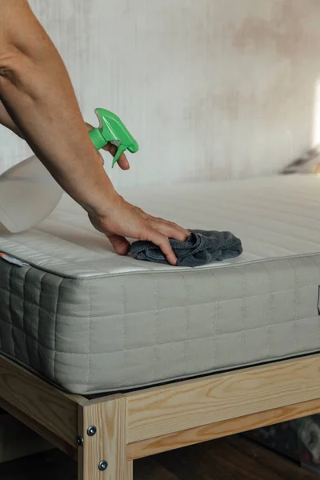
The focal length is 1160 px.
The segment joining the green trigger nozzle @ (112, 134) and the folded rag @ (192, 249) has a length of 0.32 m.
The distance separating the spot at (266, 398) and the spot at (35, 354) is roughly 0.38 m.
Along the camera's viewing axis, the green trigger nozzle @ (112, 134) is 2.04 m out.
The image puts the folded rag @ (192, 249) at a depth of 1.83 m.
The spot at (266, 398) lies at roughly 1.85 m from the camera.
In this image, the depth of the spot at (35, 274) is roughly 1.80 m.
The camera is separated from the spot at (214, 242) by 1.86 m.
